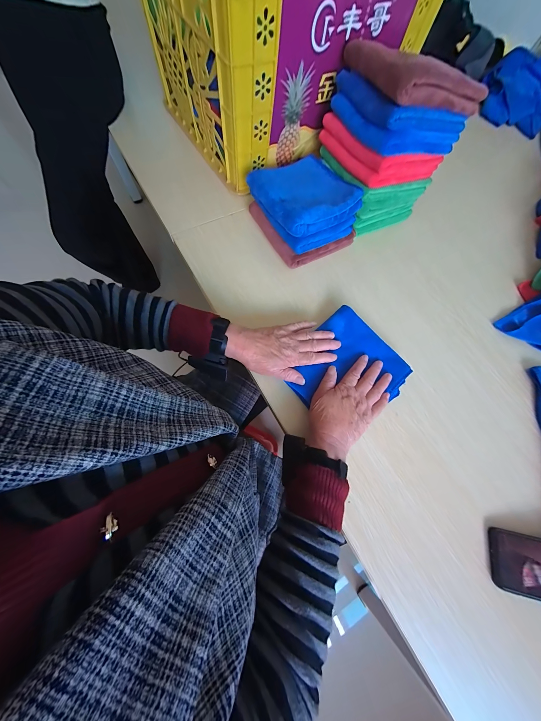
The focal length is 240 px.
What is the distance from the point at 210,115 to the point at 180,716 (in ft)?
2.479

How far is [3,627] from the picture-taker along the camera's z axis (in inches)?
3.79

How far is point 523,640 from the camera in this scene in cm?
31.8

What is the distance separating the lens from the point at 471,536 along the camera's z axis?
357mm

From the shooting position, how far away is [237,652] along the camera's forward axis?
5.96 inches

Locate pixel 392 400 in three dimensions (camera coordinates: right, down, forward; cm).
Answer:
(20.8, 6.9, 40.8)

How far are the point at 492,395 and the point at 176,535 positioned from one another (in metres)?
0.547

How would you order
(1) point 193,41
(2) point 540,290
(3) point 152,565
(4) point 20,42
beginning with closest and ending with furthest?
(3) point 152,565 → (1) point 193,41 → (2) point 540,290 → (4) point 20,42

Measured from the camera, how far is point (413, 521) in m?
0.357

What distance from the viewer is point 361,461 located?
1.246 feet

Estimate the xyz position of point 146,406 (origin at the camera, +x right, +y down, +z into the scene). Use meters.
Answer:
(-0.103, 0.038, 0.198)

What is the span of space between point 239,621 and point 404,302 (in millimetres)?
544

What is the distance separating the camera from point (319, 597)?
0.228m

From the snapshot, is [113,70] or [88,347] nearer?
[88,347]

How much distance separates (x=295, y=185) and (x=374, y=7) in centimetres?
30.0

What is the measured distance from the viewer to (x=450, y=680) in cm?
30.7

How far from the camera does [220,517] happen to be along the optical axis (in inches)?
6.97

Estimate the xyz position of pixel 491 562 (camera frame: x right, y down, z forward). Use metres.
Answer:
(0.321, 0.295, 0.347)

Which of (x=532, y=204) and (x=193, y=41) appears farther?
(x=532, y=204)

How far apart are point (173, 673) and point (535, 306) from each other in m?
0.769

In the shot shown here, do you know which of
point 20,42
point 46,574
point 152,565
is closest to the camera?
point 46,574

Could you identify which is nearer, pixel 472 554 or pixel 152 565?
pixel 152 565

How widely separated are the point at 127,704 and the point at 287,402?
1.003 feet
